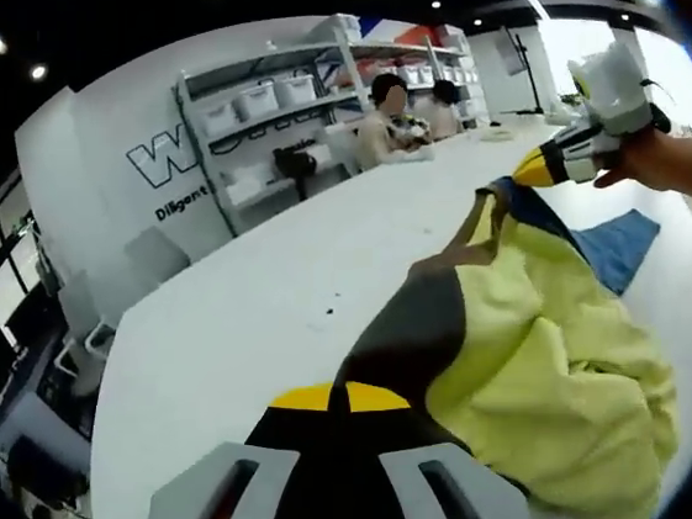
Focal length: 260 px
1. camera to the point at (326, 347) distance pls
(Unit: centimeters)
28.5cm
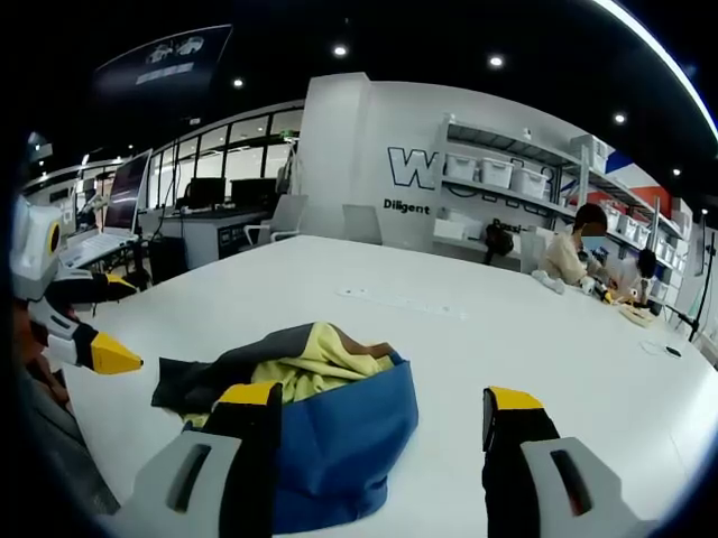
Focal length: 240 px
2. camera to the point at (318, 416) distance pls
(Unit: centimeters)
17.7cm
